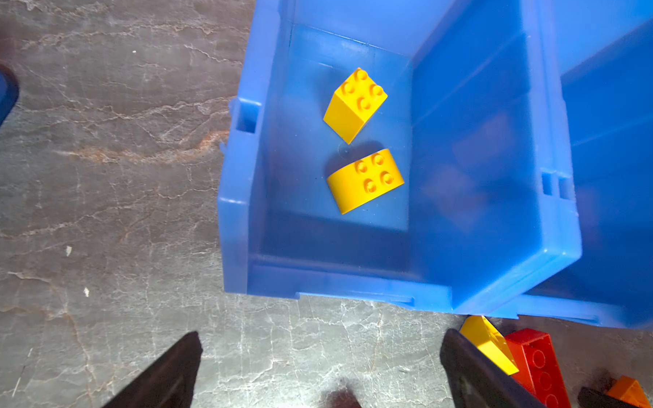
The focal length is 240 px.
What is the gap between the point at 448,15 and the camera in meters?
0.20

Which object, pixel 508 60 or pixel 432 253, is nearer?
pixel 508 60

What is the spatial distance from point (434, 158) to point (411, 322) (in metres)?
0.13

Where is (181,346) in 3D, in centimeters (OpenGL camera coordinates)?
(-4.9, -4.5, -8.2)

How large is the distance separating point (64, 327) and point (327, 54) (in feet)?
0.91

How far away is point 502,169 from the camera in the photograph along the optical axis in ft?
0.46

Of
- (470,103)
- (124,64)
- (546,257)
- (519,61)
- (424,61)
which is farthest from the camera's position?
(424,61)

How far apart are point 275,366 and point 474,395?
0.14m

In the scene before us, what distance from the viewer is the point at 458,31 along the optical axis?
0.632 feet

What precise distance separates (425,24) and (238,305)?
0.886 feet

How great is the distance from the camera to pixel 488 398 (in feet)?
0.23

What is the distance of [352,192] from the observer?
0.20 m

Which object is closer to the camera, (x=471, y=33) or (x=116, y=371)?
(x=116, y=371)

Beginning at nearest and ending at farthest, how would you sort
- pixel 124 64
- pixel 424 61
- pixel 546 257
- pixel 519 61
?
pixel 546 257 → pixel 519 61 → pixel 124 64 → pixel 424 61

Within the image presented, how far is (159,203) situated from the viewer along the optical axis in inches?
7.09

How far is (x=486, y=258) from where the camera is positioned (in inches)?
5.55

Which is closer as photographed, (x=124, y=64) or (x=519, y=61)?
(x=519, y=61)

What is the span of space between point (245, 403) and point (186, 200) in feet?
0.47

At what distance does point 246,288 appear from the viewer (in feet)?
0.42

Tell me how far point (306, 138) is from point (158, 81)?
0.13 meters

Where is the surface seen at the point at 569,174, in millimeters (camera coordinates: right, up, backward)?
(122, 14, -126)

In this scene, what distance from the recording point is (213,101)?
0.20m

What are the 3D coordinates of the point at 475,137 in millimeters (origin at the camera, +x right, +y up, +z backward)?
(97, 40, -162)
